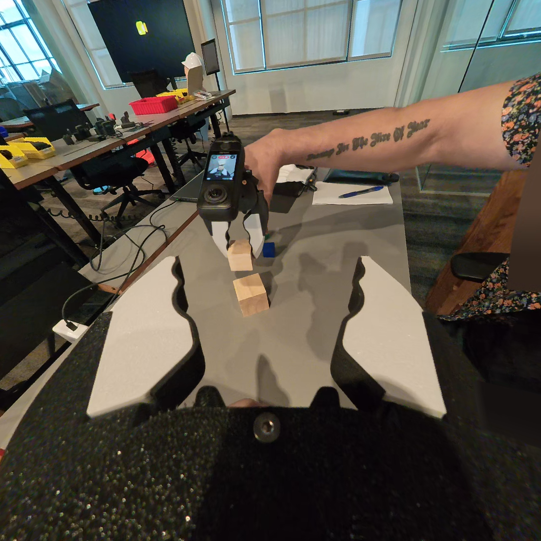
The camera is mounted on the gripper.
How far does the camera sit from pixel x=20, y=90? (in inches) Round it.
194
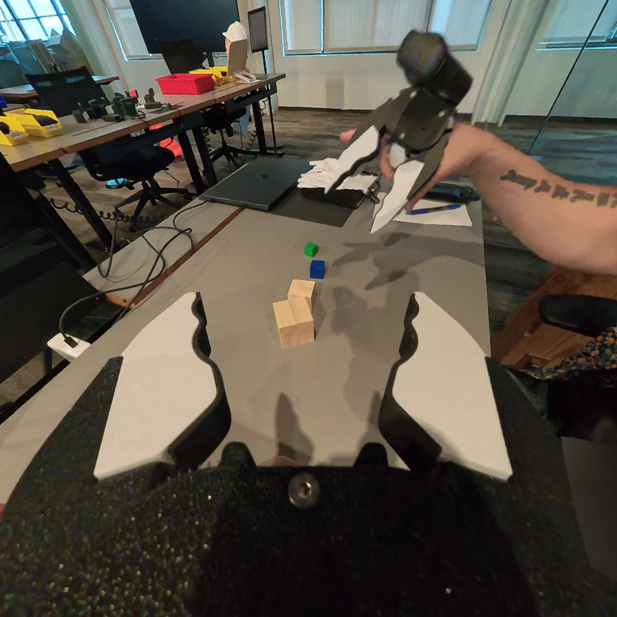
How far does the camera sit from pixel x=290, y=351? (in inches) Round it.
16
